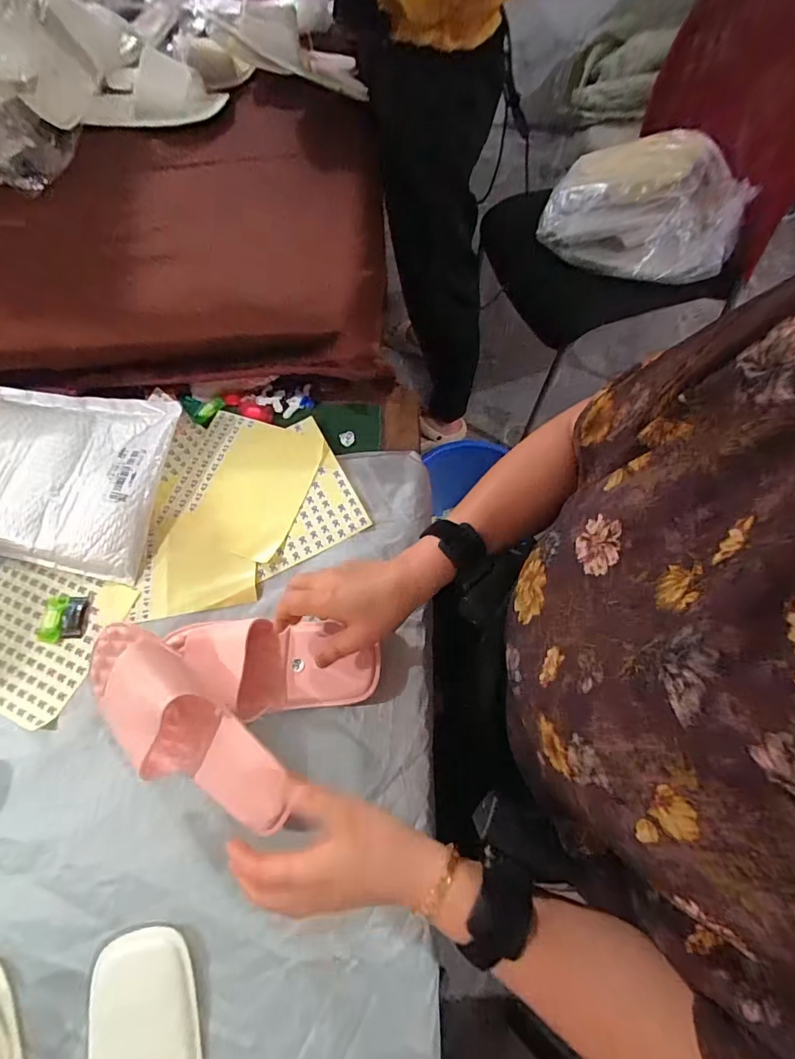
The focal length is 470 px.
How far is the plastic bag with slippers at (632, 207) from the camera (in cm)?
98.9
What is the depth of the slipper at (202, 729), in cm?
40.7
